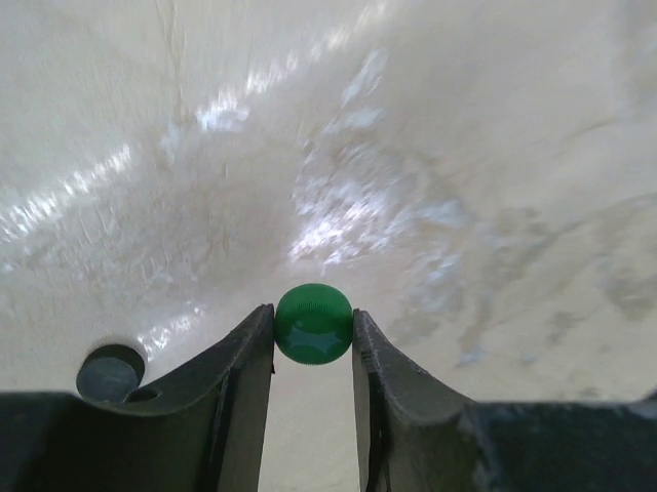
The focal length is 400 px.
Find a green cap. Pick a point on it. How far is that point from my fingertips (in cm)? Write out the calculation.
Where the fingertips would meet: pixel (312, 315), depth ≈ 14.8 cm
Green cap: pixel (313, 322), depth ≈ 13.5 cm
Forward = object depth − fingertip depth = 13.5 − 14.8 = -1.3 cm
Right of the fingertips ≈ 0.1 cm
Down from the fingertips ≈ 0.0 cm
Straight-line distance = √(forward² + right² + down²) = √((-1.3)² + 0.1² + 0.0²) = 1.3 cm
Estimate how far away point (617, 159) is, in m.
0.26
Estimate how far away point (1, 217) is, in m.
0.18
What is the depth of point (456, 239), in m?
0.24
